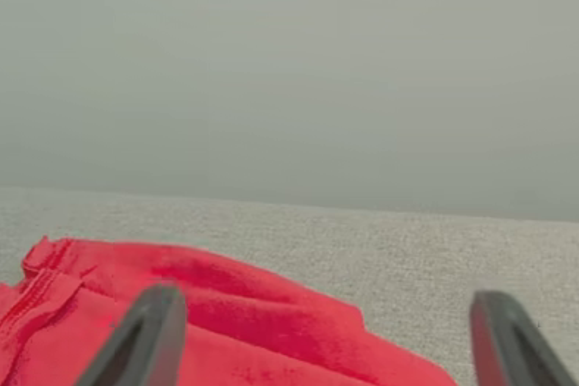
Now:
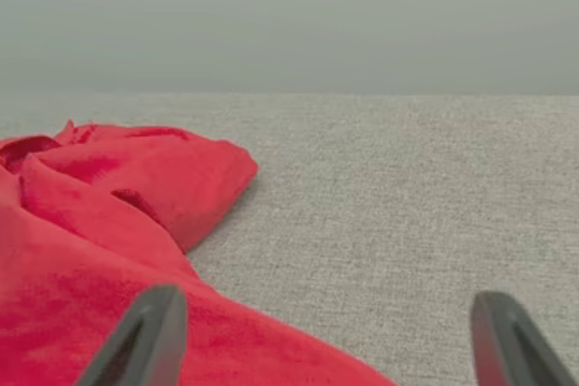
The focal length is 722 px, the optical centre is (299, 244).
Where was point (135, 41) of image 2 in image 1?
[120, 133]
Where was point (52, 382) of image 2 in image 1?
out of view
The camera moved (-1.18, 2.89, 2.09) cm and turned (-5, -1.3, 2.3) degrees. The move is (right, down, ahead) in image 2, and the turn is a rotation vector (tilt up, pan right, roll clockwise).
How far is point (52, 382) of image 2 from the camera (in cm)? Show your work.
Match in image 1: out of view, so can't triangulate
Estimated depth ≈ 21.0 cm
